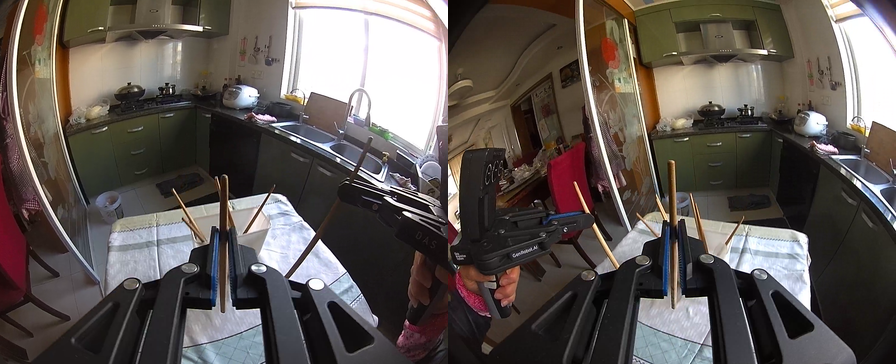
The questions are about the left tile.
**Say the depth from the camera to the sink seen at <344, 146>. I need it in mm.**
1066 mm

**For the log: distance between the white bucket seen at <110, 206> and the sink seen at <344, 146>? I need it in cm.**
181.8 cm

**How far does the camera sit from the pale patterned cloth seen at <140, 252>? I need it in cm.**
42.4 cm

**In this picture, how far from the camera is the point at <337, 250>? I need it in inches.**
34.9 in

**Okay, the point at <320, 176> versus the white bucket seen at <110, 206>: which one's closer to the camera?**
the point at <320, 176>

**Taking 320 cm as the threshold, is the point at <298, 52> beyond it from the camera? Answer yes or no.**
no

